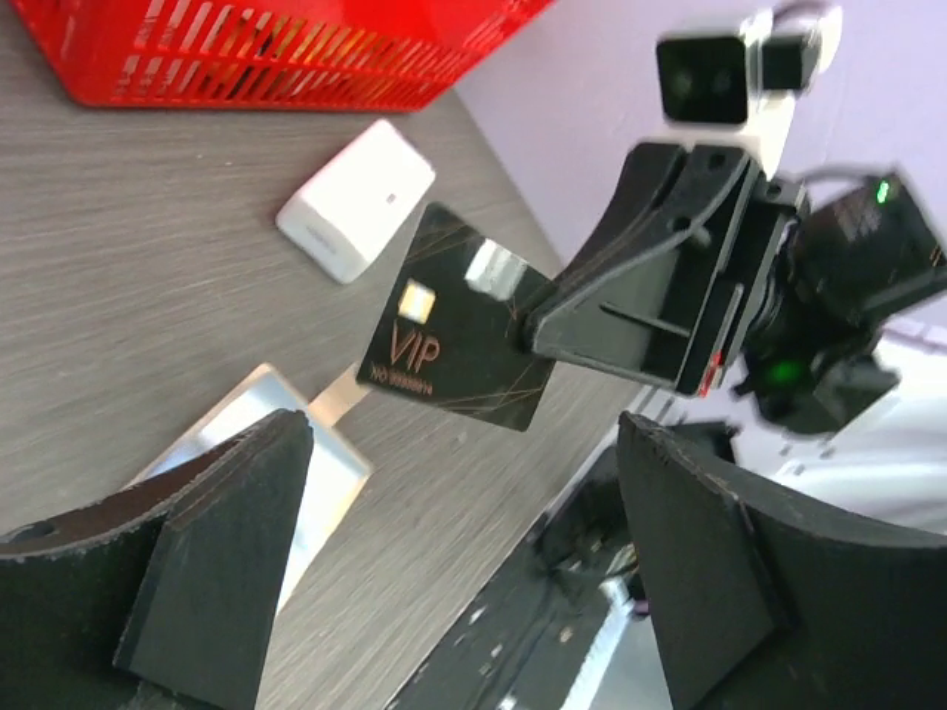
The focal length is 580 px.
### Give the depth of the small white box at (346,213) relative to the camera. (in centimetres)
around 43.5 cm

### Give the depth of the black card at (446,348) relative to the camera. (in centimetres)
around 17.7 cm

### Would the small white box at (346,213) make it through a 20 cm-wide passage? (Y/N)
Y

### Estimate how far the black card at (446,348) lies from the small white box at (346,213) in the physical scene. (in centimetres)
around 29.2 cm

